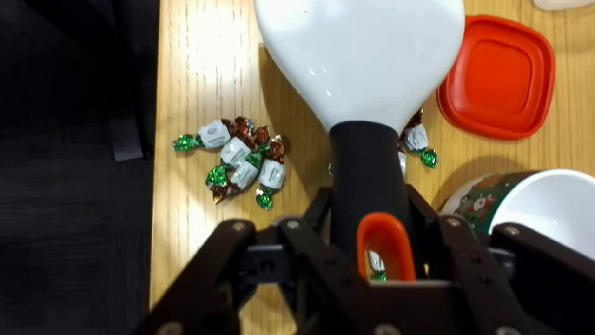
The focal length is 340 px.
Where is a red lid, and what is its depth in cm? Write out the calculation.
Pixel: (500, 77)
Endpoints: (479, 135), (522, 24)
Span in the image = sqrt((522 - 479)^2 + (135 - 24)^2) = 119 px
Physical span ≈ 11.2 cm
Distance from the camera = focal length * physical span / span in the image = 340 * 11.2 / 119 = 32.0 cm
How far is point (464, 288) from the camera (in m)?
0.084
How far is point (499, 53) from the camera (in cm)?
32.5
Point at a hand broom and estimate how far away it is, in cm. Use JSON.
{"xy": [363, 56], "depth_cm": 18.9}
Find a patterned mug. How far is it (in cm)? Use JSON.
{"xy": [484, 200], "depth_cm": 24.8}
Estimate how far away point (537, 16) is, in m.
0.345
